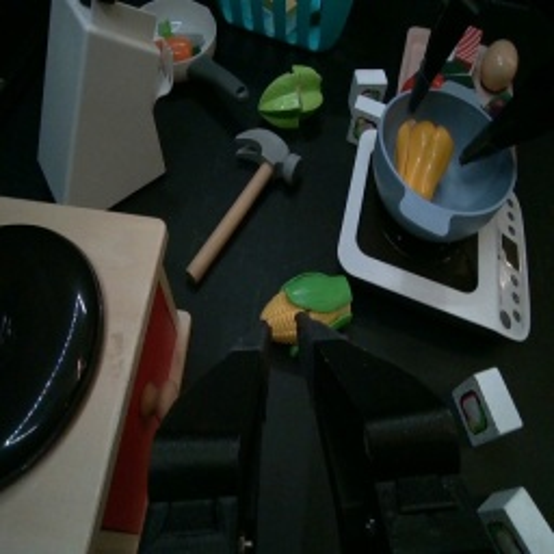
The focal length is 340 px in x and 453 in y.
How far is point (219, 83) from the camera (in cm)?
36.5
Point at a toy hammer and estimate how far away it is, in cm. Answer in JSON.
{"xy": [245, 198], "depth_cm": 31.9}
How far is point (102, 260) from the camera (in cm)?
18.8
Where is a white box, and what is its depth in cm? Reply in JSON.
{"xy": [104, 109], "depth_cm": 27.0}
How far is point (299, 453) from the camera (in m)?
0.25
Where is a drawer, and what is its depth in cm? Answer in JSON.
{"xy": [141, 416], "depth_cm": 19.9}
